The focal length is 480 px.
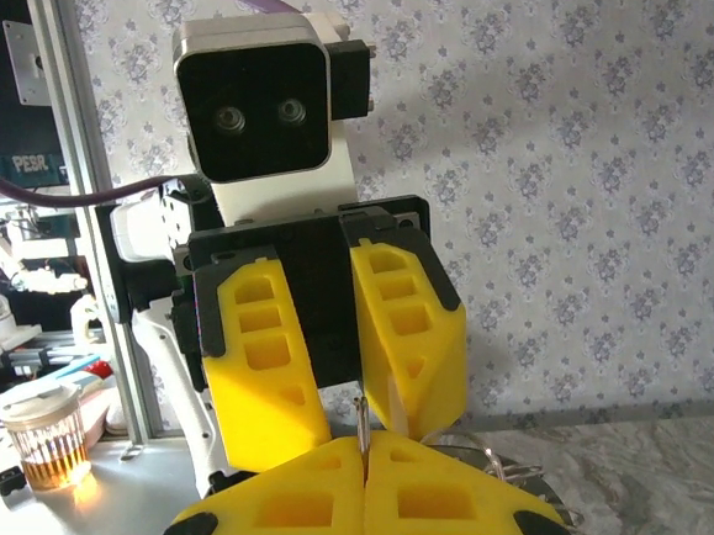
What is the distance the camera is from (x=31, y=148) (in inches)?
28.65

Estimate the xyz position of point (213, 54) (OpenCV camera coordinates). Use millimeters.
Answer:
(-40, -59, 134)

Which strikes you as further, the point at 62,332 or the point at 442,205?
the point at 62,332

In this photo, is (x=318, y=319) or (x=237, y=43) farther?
(x=318, y=319)

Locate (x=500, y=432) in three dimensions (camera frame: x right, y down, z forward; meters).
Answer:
(0.209, 0.241, 0.696)

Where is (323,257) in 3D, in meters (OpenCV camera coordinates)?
(-0.012, -0.004, 0.174)

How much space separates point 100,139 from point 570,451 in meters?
0.769

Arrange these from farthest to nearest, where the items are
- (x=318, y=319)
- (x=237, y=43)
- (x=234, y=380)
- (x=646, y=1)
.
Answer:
(x=646, y=1), (x=318, y=319), (x=237, y=43), (x=234, y=380)

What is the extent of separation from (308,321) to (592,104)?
24.57 inches

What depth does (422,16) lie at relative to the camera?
626 mm

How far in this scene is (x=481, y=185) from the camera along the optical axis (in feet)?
2.214

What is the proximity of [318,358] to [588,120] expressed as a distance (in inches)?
24.43

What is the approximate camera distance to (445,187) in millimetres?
676

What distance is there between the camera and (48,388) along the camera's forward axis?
641mm

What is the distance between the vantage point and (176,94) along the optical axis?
65.1 centimetres

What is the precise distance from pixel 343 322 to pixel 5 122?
747 mm

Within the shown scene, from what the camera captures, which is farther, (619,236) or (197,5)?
(619,236)

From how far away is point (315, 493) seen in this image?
71 mm

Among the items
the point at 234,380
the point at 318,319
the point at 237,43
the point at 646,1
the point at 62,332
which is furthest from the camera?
the point at 62,332

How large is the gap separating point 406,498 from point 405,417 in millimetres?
40

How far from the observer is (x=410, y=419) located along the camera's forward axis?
0.109 metres

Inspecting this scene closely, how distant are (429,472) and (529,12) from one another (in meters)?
0.691

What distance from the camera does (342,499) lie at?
0.067 m
